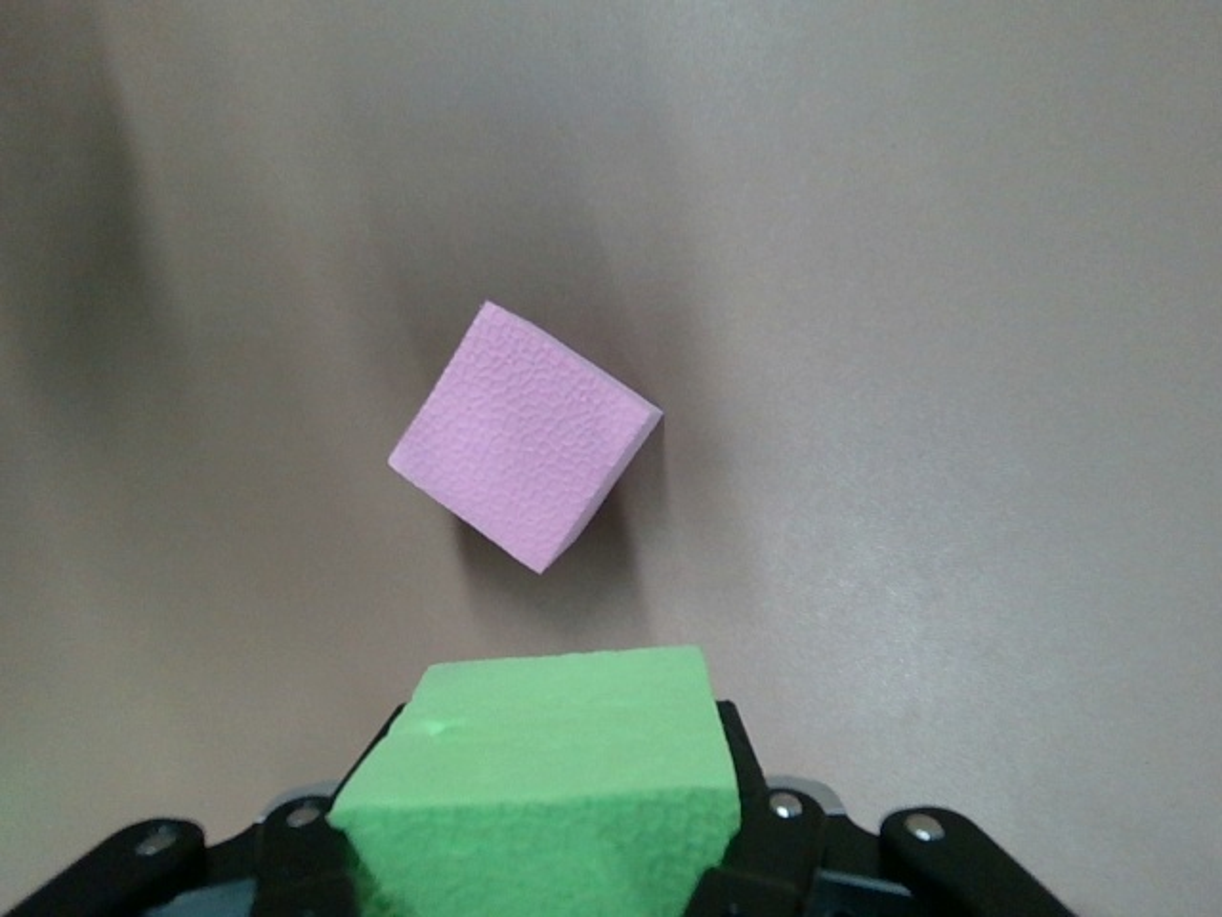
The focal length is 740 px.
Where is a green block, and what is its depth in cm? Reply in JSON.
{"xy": [545, 765], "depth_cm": 11.6}
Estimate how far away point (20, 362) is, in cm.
32.0
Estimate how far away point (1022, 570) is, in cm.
26.3
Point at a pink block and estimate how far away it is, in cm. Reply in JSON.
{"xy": [526, 434], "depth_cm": 22.3}
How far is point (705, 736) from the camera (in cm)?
12.4
